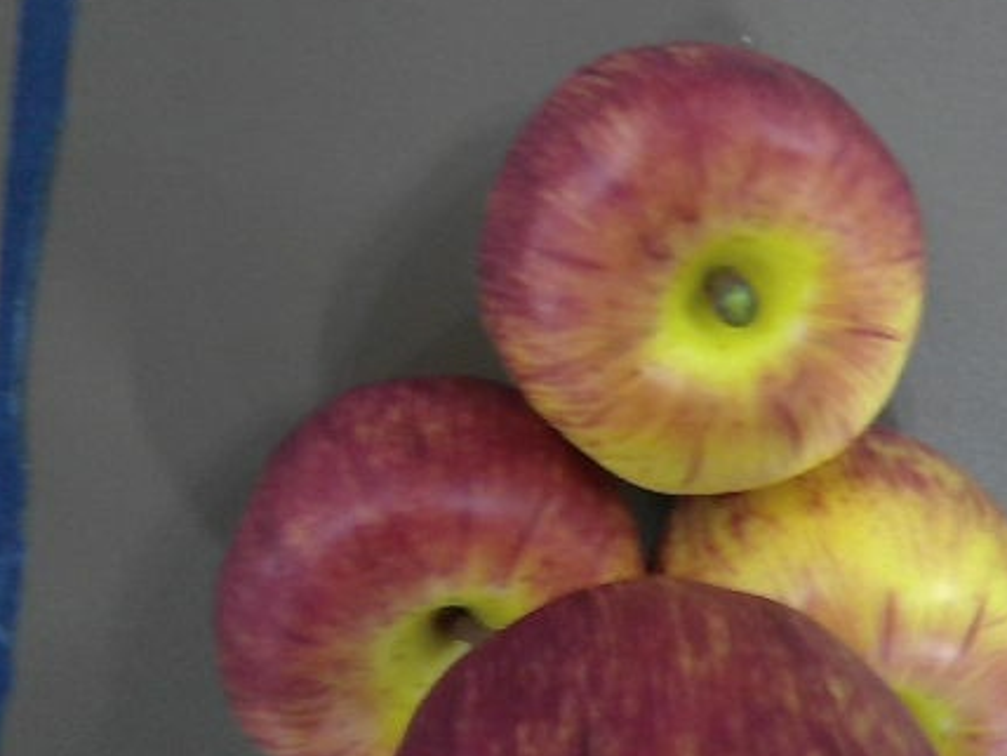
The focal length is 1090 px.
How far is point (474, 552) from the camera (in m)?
0.162
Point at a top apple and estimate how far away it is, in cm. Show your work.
Pixel: (704, 253)
Edge pixels: (541, 105), (864, 428)
Apparent size = sqrt((864 - 541)**2 + (428 - 105)**2) = 457 px
Real size ~ 6.7 cm
Depth = focal length * real size / apparent size = 1090 * 6.7 / 457 = 16.0 cm
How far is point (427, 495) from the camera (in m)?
0.162
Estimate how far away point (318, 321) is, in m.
0.209
